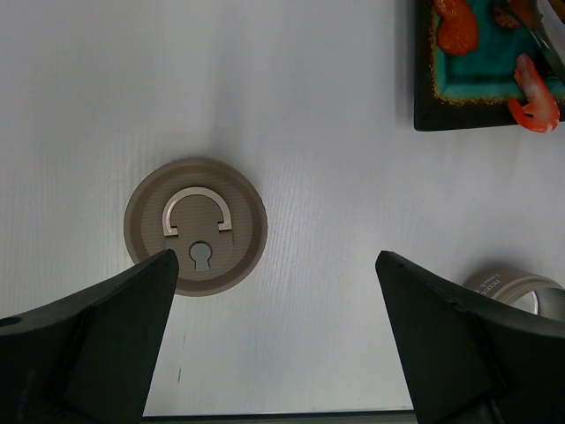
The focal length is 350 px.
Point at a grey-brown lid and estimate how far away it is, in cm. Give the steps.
Location: (195, 208)
Edges: (141, 183), (253, 266)
Apparent size = √((253 - 141)² + (266 - 183)²) = 139 px
True size ≈ 11.4 cm
Distance from the camera = focal length · true size / apparent size = 350 · 11.4 / 139 = 28.7 cm
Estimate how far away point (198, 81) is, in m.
0.28
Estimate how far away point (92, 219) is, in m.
0.28
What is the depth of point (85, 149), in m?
0.27
